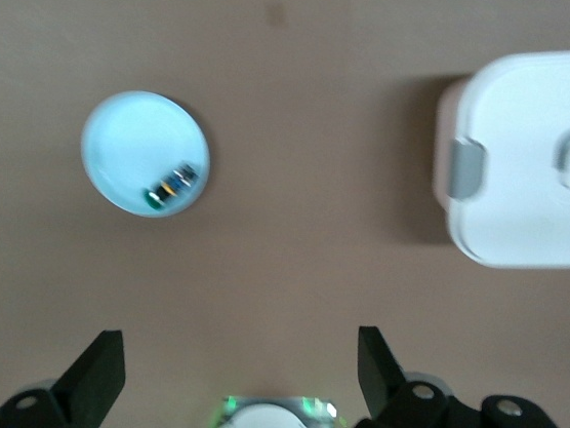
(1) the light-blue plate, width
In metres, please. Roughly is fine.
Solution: 0.19 m
